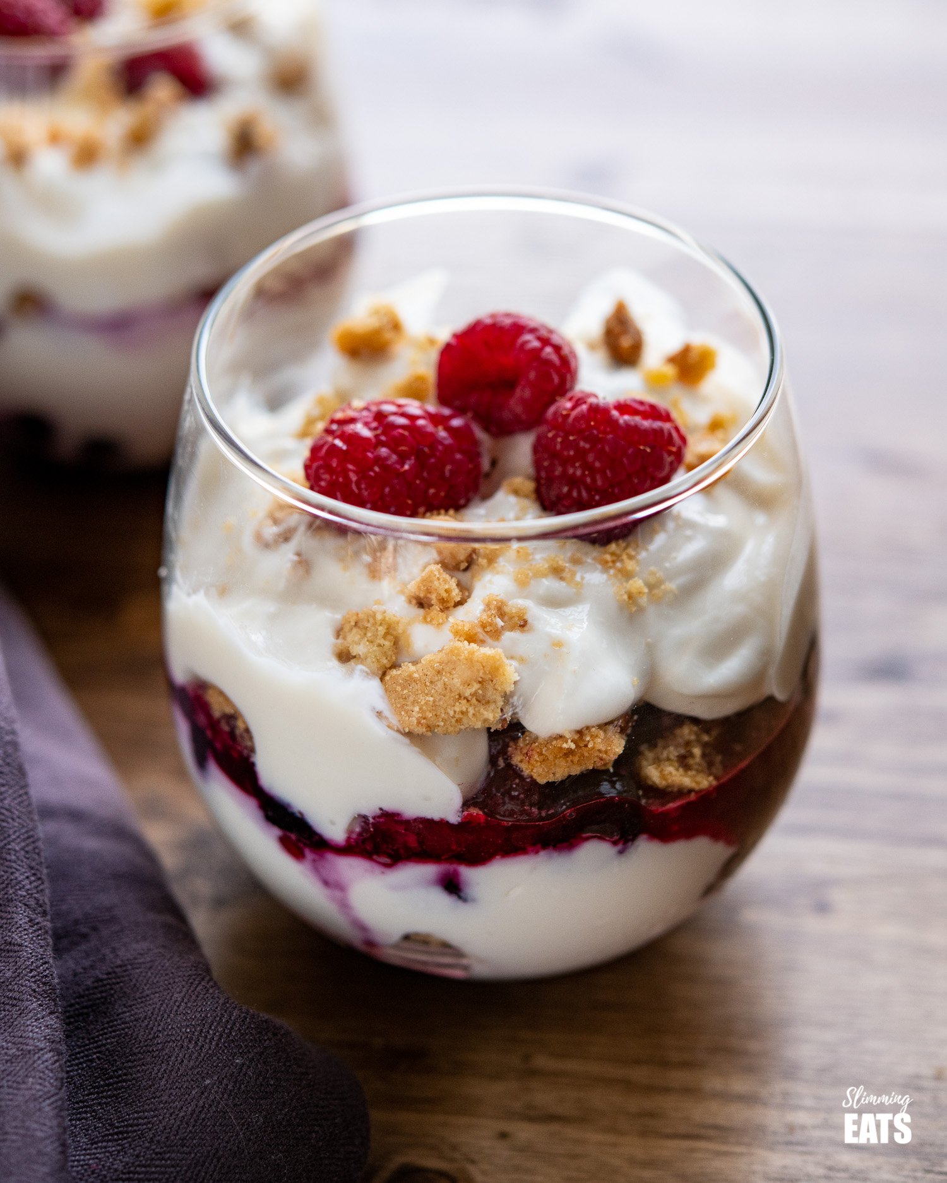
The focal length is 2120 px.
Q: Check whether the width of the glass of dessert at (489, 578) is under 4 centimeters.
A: nope
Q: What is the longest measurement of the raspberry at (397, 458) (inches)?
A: 0.9 inches
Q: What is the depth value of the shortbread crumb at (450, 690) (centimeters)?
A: 26.8 centimeters
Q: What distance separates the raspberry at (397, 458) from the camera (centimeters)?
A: 28.9 centimeters
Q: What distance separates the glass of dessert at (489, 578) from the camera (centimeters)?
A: 27.6 centimeters
